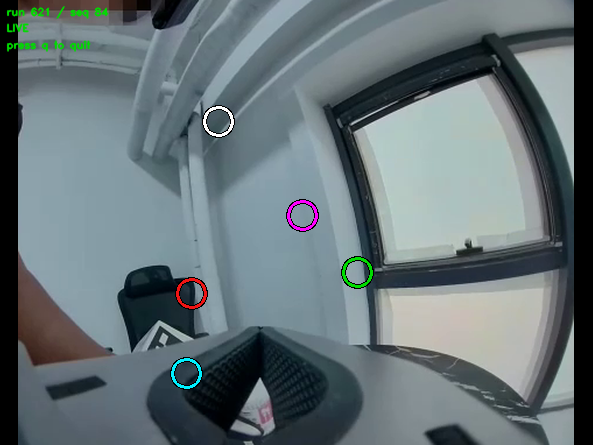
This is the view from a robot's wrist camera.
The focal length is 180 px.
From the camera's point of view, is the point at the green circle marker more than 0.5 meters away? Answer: yes
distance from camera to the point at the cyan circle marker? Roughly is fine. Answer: 0.04 meters
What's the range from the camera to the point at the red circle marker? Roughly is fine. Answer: 0.88 meters
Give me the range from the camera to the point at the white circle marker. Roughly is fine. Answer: 1.02 meters
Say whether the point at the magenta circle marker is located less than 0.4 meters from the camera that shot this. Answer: no
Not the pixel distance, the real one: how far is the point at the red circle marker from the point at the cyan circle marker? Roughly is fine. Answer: 1.08 meters
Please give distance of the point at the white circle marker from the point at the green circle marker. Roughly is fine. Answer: 1.19 meters
